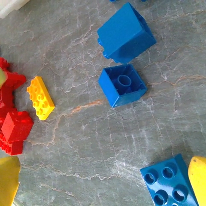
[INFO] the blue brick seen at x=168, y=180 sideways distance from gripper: Right: 4.9 cm
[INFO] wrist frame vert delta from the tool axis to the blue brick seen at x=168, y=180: Down: 3.6 cm
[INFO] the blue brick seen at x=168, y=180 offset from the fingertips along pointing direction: 1.9 cm
